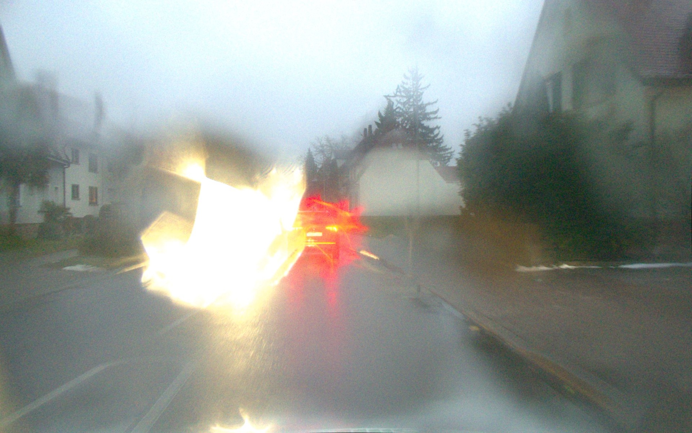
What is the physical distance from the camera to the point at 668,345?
623 cm

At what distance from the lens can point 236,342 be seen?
23.6ft

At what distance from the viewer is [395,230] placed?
113 ft

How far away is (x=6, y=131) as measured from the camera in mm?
22978

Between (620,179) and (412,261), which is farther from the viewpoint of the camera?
(412,261)

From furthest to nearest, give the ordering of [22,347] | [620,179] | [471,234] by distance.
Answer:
[471,234] > [620,179] > [22,347]

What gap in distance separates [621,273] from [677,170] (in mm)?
4248

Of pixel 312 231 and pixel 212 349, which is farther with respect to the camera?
pixel 312 231

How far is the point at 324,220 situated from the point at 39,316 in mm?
10611

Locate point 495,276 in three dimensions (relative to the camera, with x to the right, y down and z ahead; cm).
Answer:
(332, 141, 1351)

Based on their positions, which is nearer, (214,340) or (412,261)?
(214,340)

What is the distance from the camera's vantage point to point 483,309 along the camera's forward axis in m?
9.24

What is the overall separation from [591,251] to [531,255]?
5.73 ft

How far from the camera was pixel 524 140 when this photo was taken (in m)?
14.9

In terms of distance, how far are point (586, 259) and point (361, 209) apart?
47.2m

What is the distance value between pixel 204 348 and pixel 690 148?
15.9 metres

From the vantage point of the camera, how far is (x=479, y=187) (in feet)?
61.9

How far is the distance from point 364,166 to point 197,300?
175 ft

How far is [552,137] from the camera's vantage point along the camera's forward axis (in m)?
14.6

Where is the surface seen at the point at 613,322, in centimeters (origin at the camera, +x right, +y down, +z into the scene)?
(364, 145, 810)

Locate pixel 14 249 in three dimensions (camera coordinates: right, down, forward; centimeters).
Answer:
(-1345, 139, 2319)

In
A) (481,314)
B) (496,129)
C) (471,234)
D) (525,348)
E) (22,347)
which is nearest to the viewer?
(525,348)

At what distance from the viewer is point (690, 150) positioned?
17.1 m
